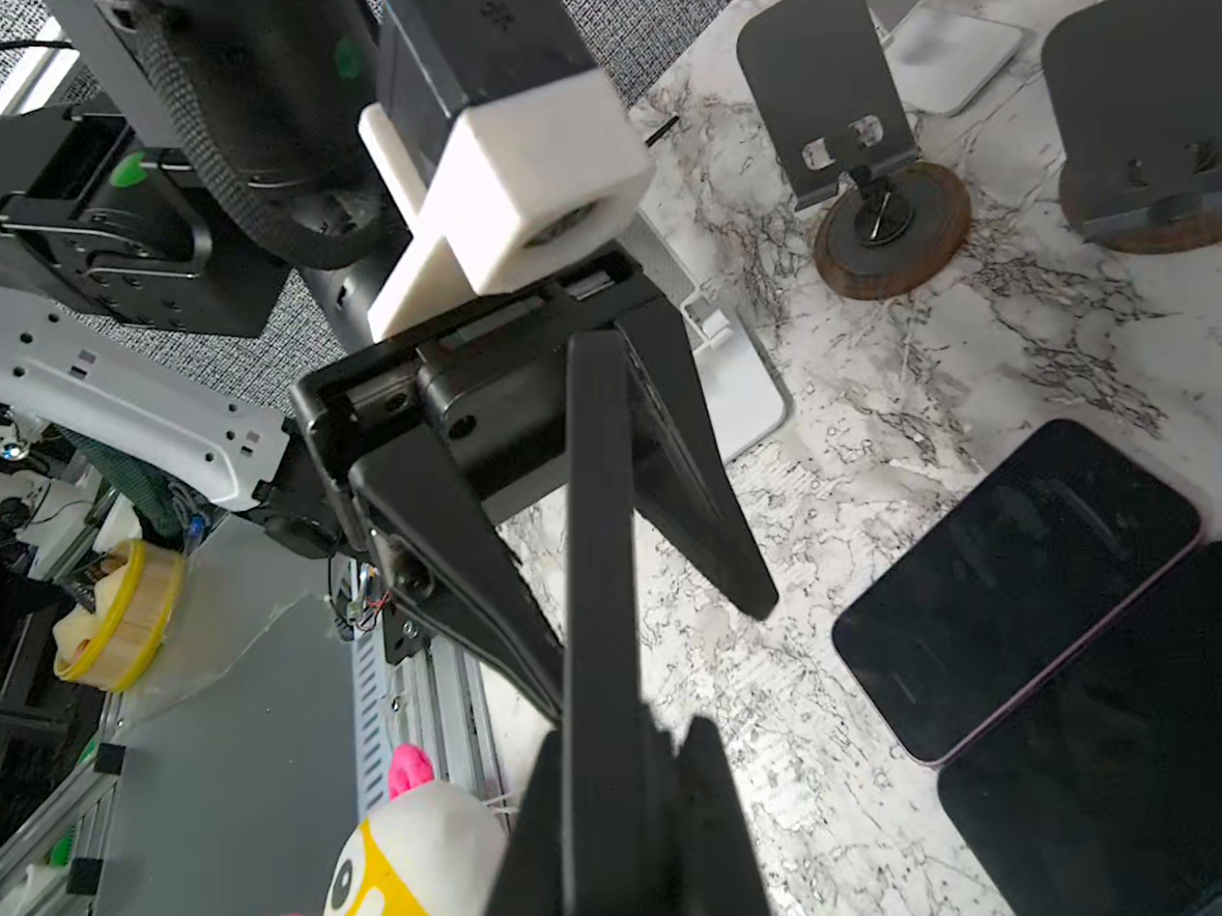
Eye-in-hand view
Camera-to-black phone located at (1067,530) range? Measure in centimetres. Number only. Answer: 29.1
The length of the black phone located at (1067,530) is what? Measure in centimetres. Number only. Answer: 14.4
